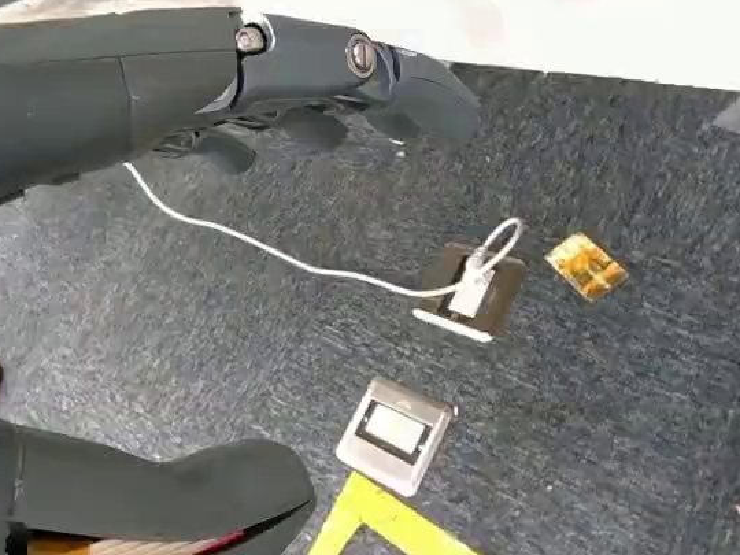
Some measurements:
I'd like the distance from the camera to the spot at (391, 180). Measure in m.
It's 0.899m away.
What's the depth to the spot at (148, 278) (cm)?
Roughly 100.7cm.
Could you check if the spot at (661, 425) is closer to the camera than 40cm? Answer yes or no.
no
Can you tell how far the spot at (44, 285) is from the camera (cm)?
Looks like 111.5cm.
